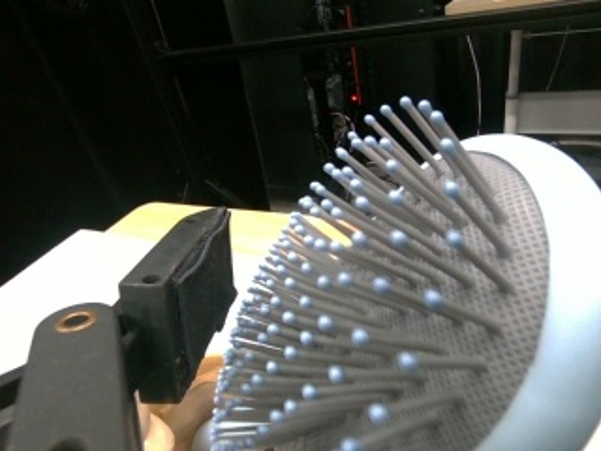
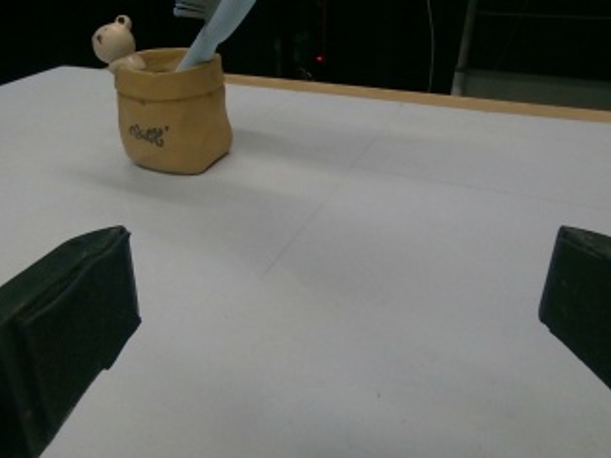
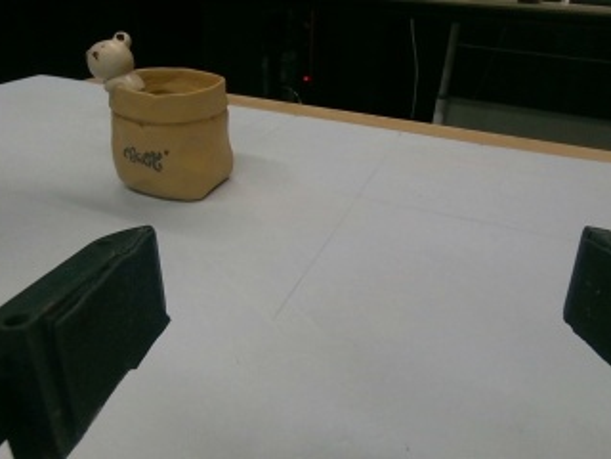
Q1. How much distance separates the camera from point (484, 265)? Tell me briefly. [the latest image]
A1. The photo places point (484, 265) at a depth of 0.24 m.

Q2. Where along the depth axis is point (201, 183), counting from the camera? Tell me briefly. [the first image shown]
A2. The range from the camera to point (201, 183) is 1.53 m.

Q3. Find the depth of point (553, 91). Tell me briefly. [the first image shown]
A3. The depth of point (553, 91) is 1.37 m.

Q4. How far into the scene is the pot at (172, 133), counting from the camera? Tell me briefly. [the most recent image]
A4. The pot at (172, 133) sits 0.27 m from the camera.

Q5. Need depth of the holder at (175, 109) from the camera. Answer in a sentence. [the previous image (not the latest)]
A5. The camera sees the holder at (175, 109) at a depth of 0.28 m.

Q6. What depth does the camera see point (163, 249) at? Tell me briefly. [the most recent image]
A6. The photo places point (163, 249) at a depth of 0.25 m.

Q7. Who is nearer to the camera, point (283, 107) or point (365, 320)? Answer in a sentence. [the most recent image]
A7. For point (283, 107) versus point (365, 320), closer to the camera is point (365, 320).

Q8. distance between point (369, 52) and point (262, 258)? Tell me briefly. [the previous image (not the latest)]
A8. Between point (369, 52) and point (262, 258), the distance is 1.70 m.

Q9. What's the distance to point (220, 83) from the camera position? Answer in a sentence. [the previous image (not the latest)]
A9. The distance between the camera and point (220, 83) comes out to 0.30 m.

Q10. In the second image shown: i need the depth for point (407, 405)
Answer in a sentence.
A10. As far as I can tell, point (407, 405) is 0.15 m from the camera.

